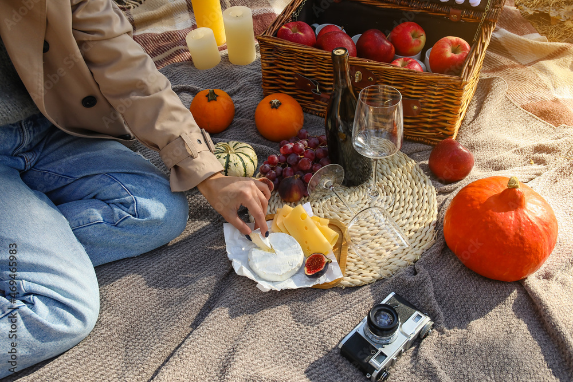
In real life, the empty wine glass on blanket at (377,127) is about 0.210 meters long.
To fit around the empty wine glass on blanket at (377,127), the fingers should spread 0.092 meters.
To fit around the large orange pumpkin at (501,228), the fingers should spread 0.199 meters.
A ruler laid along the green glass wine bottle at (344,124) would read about 0.282 meters.
